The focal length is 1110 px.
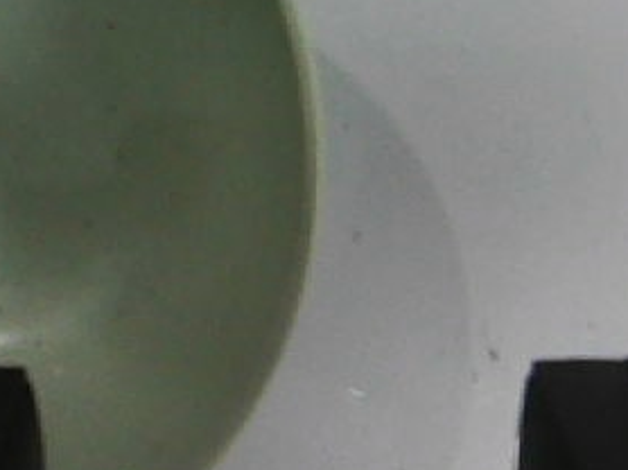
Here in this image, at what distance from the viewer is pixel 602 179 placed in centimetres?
21.2

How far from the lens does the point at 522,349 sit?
216 mm

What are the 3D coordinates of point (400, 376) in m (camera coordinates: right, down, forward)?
(0.017, 0.027, 0.218)

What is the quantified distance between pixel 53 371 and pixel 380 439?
65 mm

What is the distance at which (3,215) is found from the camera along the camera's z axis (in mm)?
221

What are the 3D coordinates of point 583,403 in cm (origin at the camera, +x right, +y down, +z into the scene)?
(2.4, 1.5, 10.4)

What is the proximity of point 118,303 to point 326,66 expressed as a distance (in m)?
0.062

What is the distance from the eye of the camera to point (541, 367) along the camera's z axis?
0.111 metres

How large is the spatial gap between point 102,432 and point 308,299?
0.046 metres

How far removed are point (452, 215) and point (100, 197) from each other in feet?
0.226

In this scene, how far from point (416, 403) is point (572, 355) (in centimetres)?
3.0

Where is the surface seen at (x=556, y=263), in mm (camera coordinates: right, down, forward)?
(46, 5, 214)

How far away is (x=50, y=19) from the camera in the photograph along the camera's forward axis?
0.216 metres

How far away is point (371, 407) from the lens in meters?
0.219

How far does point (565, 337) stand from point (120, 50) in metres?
0.101

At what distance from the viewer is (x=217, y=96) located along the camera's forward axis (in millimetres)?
202

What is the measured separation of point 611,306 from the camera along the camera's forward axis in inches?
8.43

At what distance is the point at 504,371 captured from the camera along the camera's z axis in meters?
0.216
